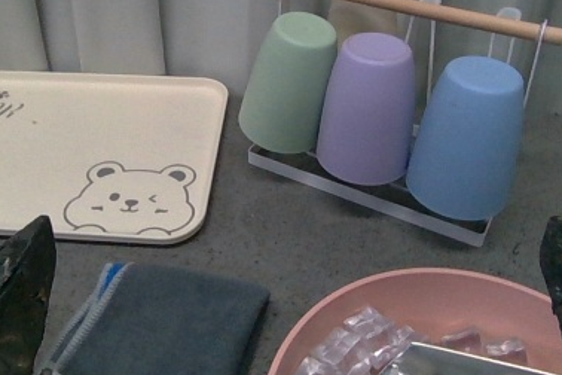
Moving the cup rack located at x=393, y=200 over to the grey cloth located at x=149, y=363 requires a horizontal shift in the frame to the left.
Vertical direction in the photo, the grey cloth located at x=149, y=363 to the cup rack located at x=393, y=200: up.
